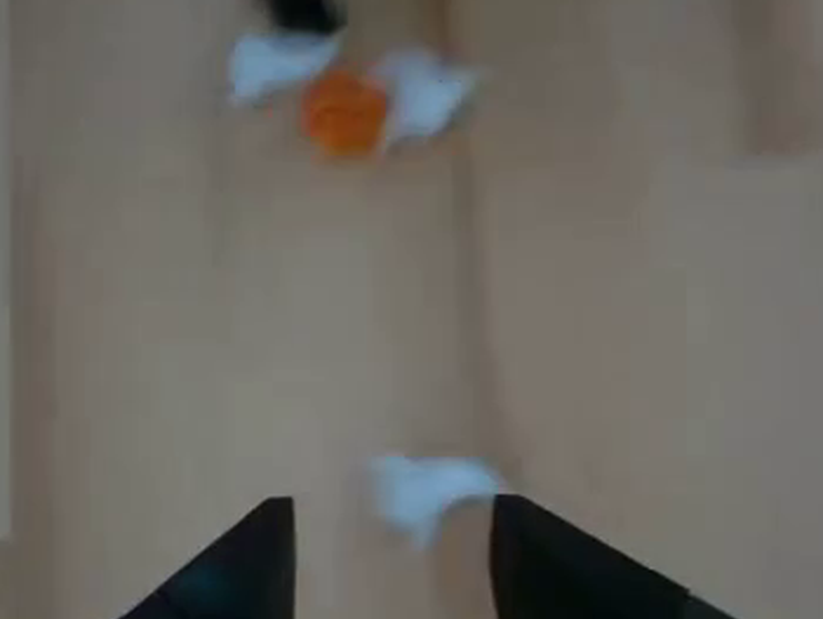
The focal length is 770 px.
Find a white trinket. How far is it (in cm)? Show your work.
Position in the image: (433, 490)
Edges: (437, 457), (437, 530)
Span in the image = 530 - 457 = 73 px
Physical span ≈ 1.8 cm
Depth = focal length * physical span / span in the image = 770 * 1.8 / 73 = 19.0 cm
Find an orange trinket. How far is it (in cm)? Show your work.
Position in the image: (339, 114)
Edges: (338, 157), (347, 68)
Span in the image = sqrt((347 - 338)^2 + (157 - 68)^2) = 89 px
Physical span ≈ 2.6 cm
Depth = focal length * physical span / span in the image = 770 * 2.6 / 89 = 22.5 cm
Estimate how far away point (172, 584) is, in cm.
7.7
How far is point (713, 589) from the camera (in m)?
0.180
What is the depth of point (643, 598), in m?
0.073
